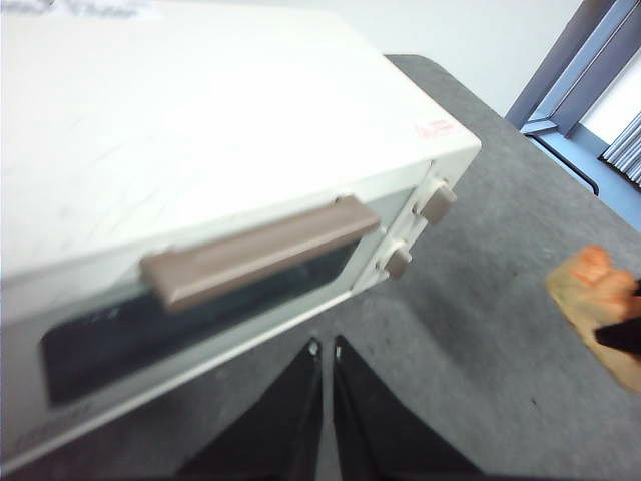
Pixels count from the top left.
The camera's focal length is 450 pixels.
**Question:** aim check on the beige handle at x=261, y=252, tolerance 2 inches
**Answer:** Yep

